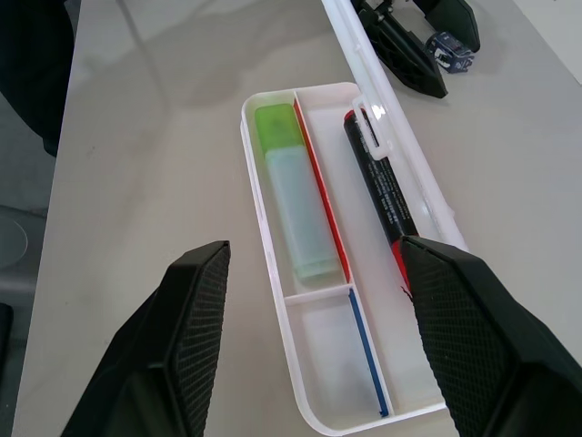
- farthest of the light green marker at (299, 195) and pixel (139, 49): Pixel (139, 49).
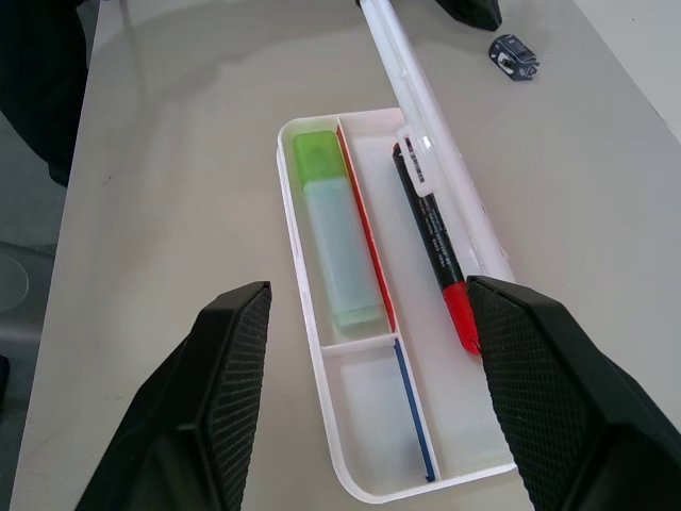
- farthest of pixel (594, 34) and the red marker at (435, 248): Pixel (594, 34).
